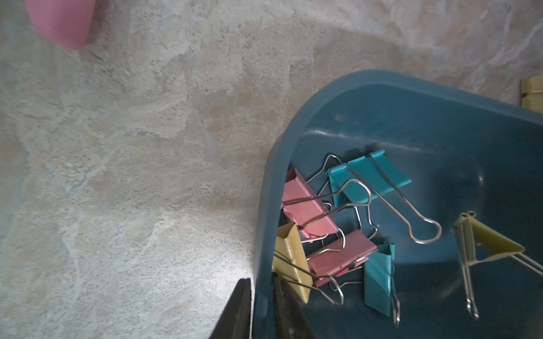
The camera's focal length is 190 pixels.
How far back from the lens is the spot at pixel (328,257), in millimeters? 144 mm
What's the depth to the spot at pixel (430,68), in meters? 0.158 m
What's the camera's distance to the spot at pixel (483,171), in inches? 7.0 in
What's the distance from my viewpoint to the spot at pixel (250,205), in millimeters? 138 mm
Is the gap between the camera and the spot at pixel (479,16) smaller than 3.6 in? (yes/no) No
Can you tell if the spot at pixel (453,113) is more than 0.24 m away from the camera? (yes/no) No
